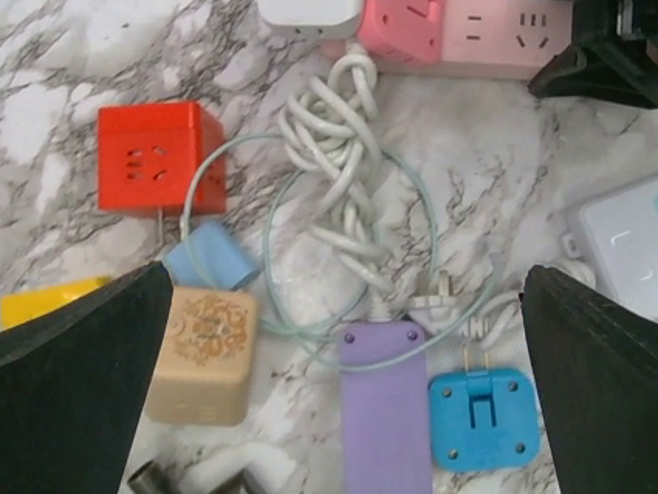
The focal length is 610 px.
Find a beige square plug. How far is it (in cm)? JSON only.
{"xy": [200, 386], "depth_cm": 31.2}
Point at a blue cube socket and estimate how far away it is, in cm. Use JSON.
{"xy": [482, 409], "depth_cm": 35.9}
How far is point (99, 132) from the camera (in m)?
0.339
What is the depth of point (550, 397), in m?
0.127
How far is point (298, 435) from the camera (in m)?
0.375
